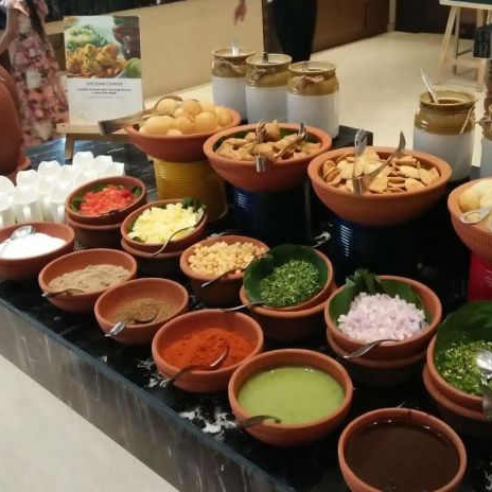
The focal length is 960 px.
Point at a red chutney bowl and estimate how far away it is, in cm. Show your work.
Pixel: (196, 327)
Endpoints: (156, 365), (260, 327)
Apparent size = √((260 − 156)² + (365 − 327)²) = 111 px
Real size ≈ 17.4 cm
Depth = focal length × real size / apparent size = 960 × 17.4 / 111 = 150.5 cm
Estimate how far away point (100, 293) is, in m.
1.620
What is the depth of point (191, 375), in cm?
141.3
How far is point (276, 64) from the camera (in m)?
1.931
